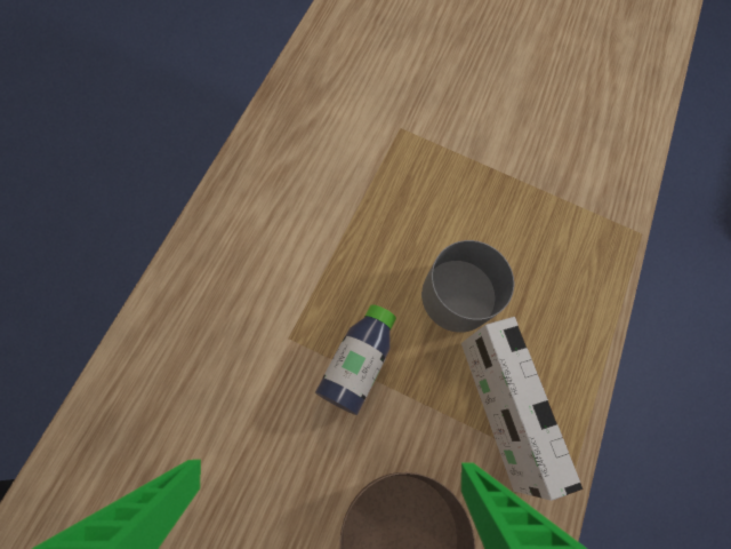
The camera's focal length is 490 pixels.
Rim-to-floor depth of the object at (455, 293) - 0.05 m
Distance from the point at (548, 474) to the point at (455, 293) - 0.20 m
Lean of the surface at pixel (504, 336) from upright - 90°
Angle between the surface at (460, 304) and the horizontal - 0°
